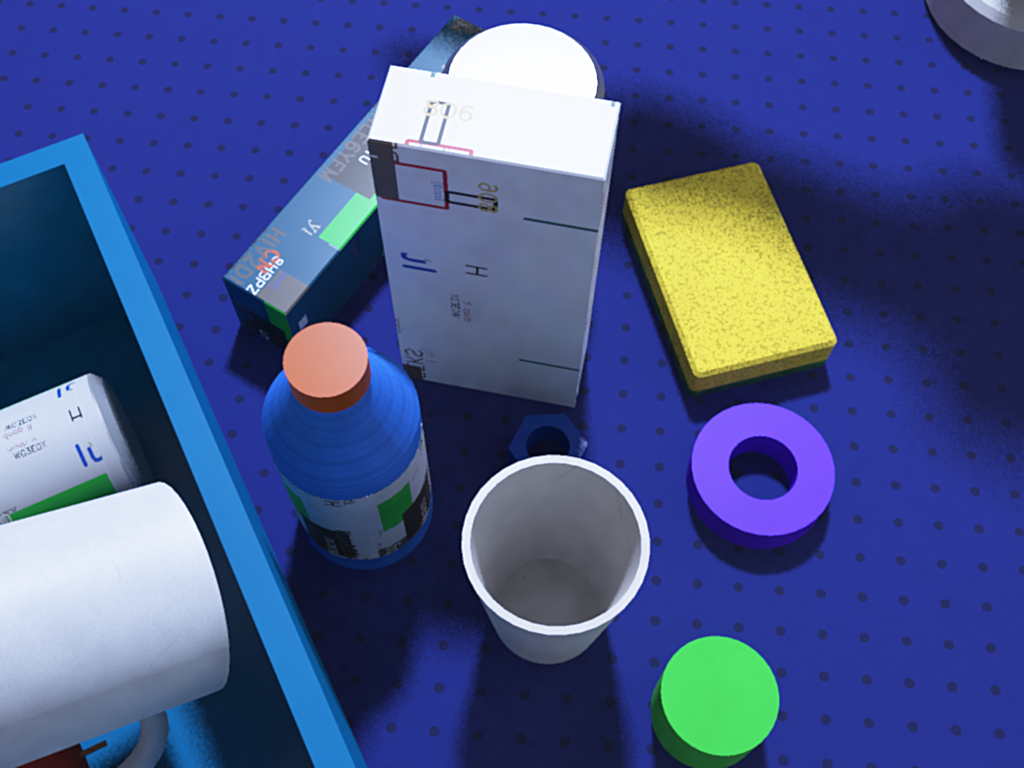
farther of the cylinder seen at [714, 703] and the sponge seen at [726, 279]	The sponge.
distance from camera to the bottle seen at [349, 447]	43.8cm.
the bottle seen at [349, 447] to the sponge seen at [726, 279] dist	23.2cm.
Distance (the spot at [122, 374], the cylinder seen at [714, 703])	32.0cm.
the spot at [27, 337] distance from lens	57.5cm.
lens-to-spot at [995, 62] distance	67.0cm.
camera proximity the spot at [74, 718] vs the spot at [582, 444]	The spot at [74, 718].
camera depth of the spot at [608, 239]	62.0cm.
